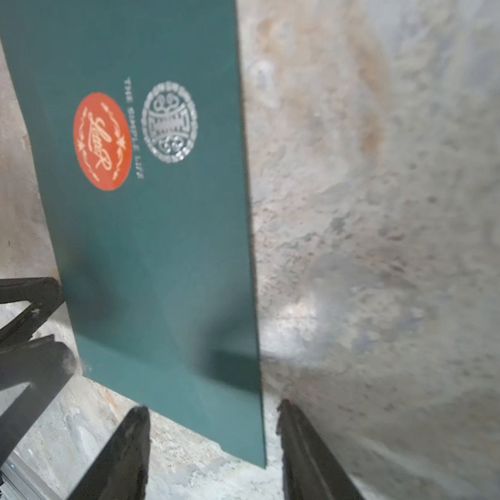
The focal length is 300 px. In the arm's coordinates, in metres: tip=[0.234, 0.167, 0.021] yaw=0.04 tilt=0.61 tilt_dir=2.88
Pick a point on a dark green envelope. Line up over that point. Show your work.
Dark green envelope: at (97, 23)
Going straight down, the gripper lands at: (236, 389)
Offset right in the image ≈ -0.053 m
Offset up in the image ≈ 0.112 m
Image right, in the arm's axes = (cos(yaw), sin(yaw)) = (cos(0.04), sin(0.04)) = (0.999, 0.040)
Image up, in the arm's axes = (-sin(yaw), cos(yaw)) = (-0.040, 0.999)
Move = offset right · image right + offset up · image up = -0.053 · (0.999, 0.040) + 0.112 · (-0.040, 0.999) = (-0.057, 0.110) m
Goal = tip + move = (0.234, 0.167) + (-0.057, 0.110) = (0.177, 0.277) m
Length of the move = √((-0.057)² + 0.110²) = 0.124 m
Already lined up (within 0.02 m)? 0.124 ≥ 0.02, so no
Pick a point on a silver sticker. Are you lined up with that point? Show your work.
Silver sticker: at (169, 118)
Going straight down, the gripper lands at: (236, 389)
Offset right in the image ≈ -0.025 m
Offset up in the image ≈ 0.083 m
Image right, in the arm's axes = (cos(yaw), sin(yaw)) = (cos(0.04), sin(0.04)) = (0.999, 0.040)
Image up, in the arm's axes = (-sin(yaw), cos(yaw)) = (-0.040, 0.999)
Move = offset right · image right + offset up · image up = -0.025 · (0.999, 0.040) + 0.083 · (-0.040, 0.999) = (-0.028, 0.082) m
Goal = tip + move = (0.234, 0.167) + (-0.028, 0.082) = (0.206, 0.249) m
Length of the move = √((-0.028)² + 0.082²) = 0.087 m
Lined up (within 0.02 m)? 0.087 ≥ 0.02, so no
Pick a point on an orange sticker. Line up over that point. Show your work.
Orange sticker: at (104, 146)
Going straight down, the gripper lands at: (236, 389)
Offset right in the image ≈ -0.057 m
Offset up in the image ≈ 0.075 m
Image right, in the arm's axes = (cos(yaw), sin(yaw)) = (cos(0.04), sin(0.04)) = (0.999, 0.040)
Image up, in the arm's axes = (-sin(yaw), cos(yaw)) = (-0.040, 0.999)
Move = offset right · image right + offset up · image up = -0.057 · (0.999, 0.040) + 0.075 · (-0.040, 0.999) = (-0.060, 0.073) m
Goal = tip + move = (0.234, 0.167) + (-0.060, 0.073) = (0.174, 0.240) m
Length of the move = √((-0.060)² + 0.073²) = 0.094 m
Already lined up (within 0.02 m)? 0.094 ≥ 0.02, so no
